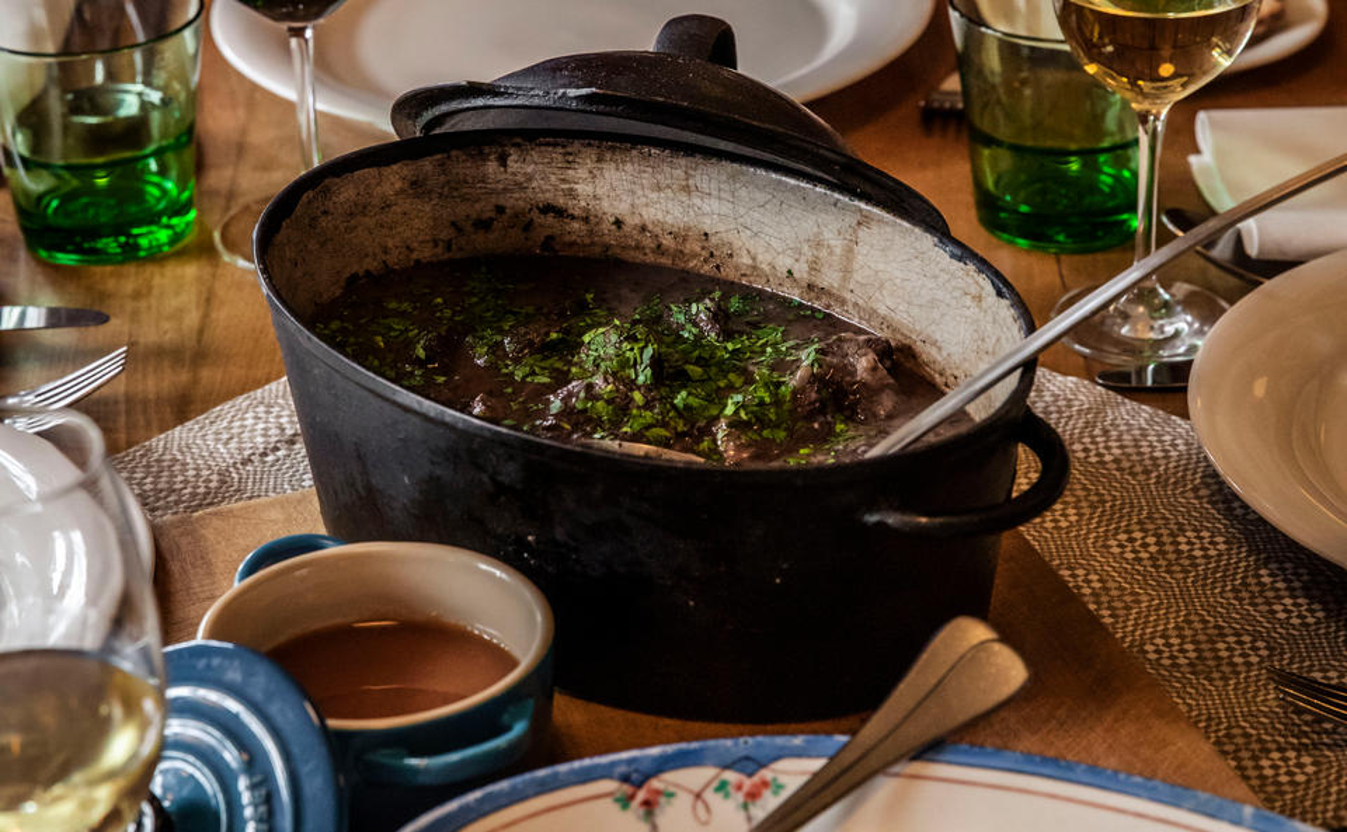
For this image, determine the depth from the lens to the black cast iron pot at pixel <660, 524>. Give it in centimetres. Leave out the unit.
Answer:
70.8
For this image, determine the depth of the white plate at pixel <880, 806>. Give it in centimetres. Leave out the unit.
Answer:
67.2
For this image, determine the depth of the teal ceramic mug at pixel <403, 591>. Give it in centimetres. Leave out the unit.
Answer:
74.8
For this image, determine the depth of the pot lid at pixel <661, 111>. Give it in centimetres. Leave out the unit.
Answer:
82.3
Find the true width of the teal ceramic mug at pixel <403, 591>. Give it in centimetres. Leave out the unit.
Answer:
10.7
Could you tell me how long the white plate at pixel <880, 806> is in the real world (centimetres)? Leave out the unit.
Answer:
26.0
